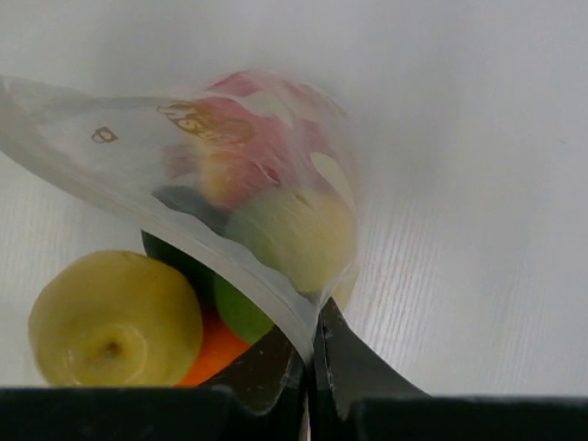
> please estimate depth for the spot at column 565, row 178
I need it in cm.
35.7 cm.
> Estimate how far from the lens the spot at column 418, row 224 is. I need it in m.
0.356 m.
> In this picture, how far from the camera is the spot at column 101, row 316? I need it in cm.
19.7 cm.
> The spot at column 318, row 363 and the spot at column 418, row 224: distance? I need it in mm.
283 mm.
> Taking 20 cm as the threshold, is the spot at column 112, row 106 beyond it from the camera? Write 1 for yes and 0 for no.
1
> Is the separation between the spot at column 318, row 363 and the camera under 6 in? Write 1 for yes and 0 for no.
1
